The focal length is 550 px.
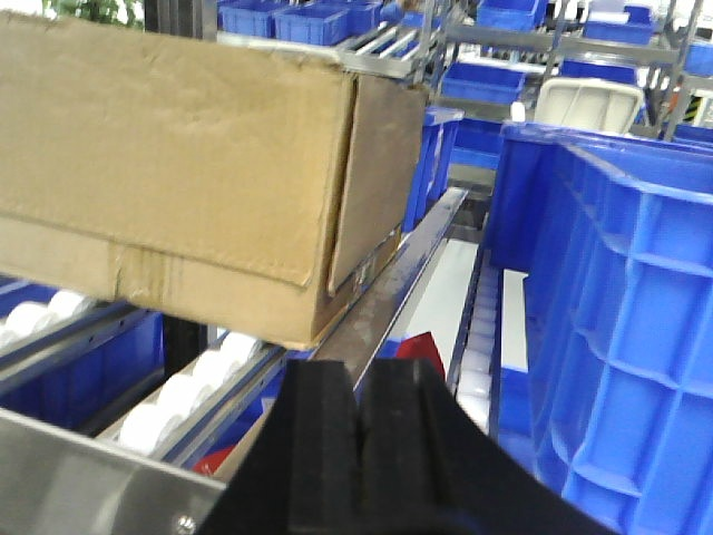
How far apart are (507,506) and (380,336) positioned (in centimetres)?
36.3

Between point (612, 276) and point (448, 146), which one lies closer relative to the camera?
point (612, 276)

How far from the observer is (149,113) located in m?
0.363

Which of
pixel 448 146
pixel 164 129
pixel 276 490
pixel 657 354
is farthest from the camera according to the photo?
pixel 448 146

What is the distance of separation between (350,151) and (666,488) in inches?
9.63

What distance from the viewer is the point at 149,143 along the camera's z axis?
36.8 centimetres

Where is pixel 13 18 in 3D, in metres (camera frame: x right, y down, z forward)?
(-0.230, -0.154, 0.370)

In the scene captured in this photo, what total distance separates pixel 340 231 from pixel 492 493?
0.301 m

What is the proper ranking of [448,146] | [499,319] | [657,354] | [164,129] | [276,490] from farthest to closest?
[448,146] > [499,319] > [164,129] > [657,354] > [276,490]

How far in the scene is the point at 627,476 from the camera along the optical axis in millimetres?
249

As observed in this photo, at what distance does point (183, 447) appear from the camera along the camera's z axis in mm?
315

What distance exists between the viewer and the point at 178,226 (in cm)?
38.0

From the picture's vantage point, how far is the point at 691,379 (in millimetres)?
227

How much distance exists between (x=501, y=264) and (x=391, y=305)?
290 mm

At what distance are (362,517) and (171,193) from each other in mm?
339

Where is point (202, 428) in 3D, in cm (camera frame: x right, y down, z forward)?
(-9.4, 11.2, 33.6)

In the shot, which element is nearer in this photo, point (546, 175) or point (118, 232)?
point (118, 232)

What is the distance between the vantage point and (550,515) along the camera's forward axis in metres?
0.065

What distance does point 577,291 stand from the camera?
0.972ft

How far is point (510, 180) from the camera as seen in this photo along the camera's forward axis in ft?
2.275

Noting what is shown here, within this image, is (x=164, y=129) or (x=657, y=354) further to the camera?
(x=164, y=129)

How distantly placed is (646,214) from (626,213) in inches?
0.65

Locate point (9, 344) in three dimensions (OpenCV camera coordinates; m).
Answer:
(-0.244, 0.070, 0.388)
